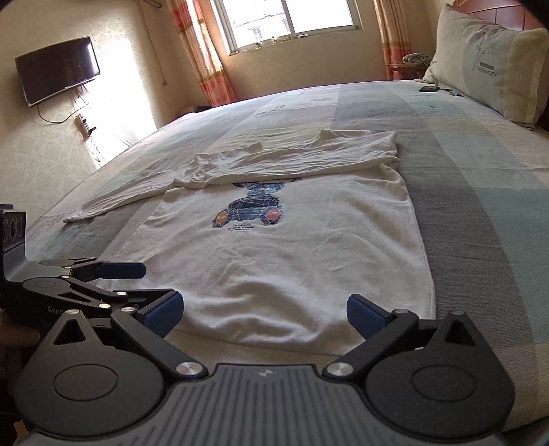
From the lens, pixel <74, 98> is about 1.35 meters away.
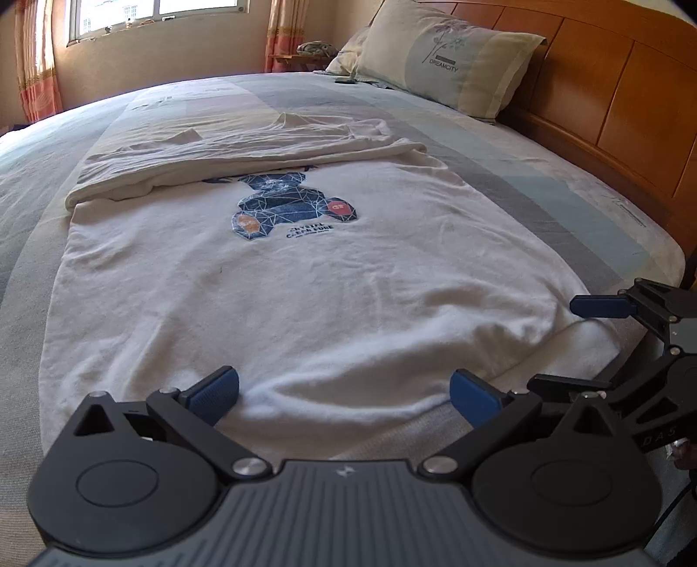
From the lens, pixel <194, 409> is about 0.10 meters away.
